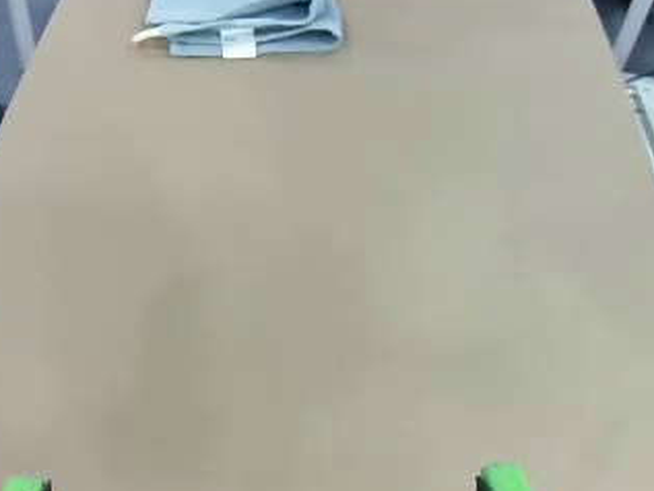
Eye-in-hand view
Prompt: Could you tell me how far apart the point at (407, 293) and the point at (207, 155) really are?
[A] 33.6 centimetres
[B] 20.2 centimetres
Response: [B] 20.2 centimetres

Prompt: Distance of the point at (131, 456) relative to the point at (403, 467)?
[A] 17.4 centimetres
[B] 25.2 centimetres
Response: [A] 17.4 centimetres

Prompt: How far is the point at (426, 240) beyond the point at (131, 456) as seen from the camera?
[A] 13.4 centimetres
[B] 25.0 centimetres
Response: [A] 13.4 centimetres

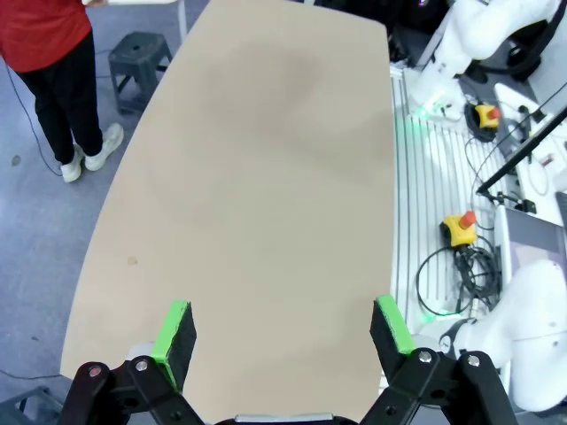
Prompt: Could you tell me how far apart the point at (396, 100) and the point at (41, 204) really are?
[A] 353.1 centimetres
[B] 93.7 centimetres
[C] 181.9 centimetres
Response: [C] 181.9 centimetres

Prompt: Distance of the point at (358, 226) relative to the point at (259, 377)?
[A] 35.0 centimetres
[B] 21.2 centimetres
Response: [A] 35.0 centimetres

Prompt: How far is the point at (135, 206) beyond the point at (265, 385) as seen from the camera?
[A] 3.0 centimetres
[B] 5.2 centimetres
[C] 9.1 centimetres
Response: [C] 9.1 centimetres

